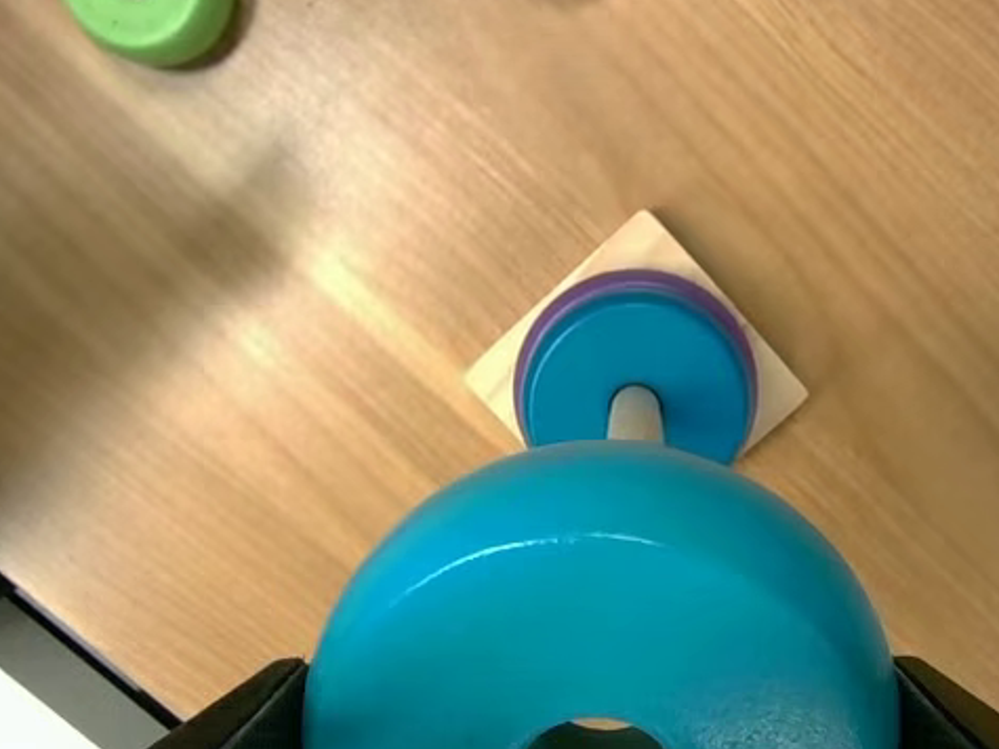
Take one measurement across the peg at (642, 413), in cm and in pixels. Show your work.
True size ≈ 1.4 cm
Edge pixels: (610, 411), (660, 415)
Size in pixels = √((660 − 610)² + (415 − 411)²) = 50 px
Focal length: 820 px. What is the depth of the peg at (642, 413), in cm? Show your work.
Distance from the camera = focal length × true size ÷ size in pixels = 820 × 1.4 ÷ 50 = 23.0 cm
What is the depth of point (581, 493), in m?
0.08
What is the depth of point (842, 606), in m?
0.08
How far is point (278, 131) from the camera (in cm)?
27.9
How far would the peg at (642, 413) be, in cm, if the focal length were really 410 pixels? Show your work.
Distance from the camera = focal length × true size ÷ size in pixels = 410 × 1.4 ÷ 50 = 11.5 cm
